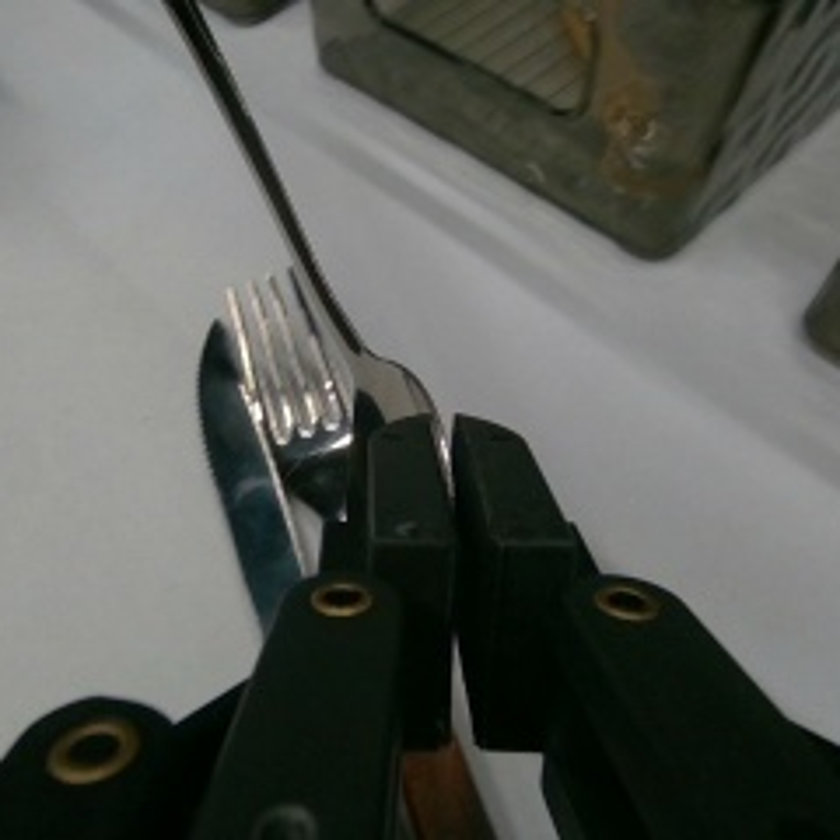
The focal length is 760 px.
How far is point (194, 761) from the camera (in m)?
0.06
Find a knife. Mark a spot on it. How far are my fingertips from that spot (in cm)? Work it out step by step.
Where the fingertips would meet: pixel (423, 464), depth ~ 11.2 cm
Knife: pixel (253, 498), depth ~ 18.1 cm
Ahead = object depth - fingertip depth = 18.1 - 11.2 = 6.9 cm
Right of the fingertips ~ -3.5 cm
Down from the fingertips ~ 1.2 cm
Distance = sqrt(ahead**2 + right**2 + down**2) = sqrt(6.9**2 + (-3.5)**2 + 1.2**2) = 7.8 cm
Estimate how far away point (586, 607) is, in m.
0.07
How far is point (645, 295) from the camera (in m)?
0.21
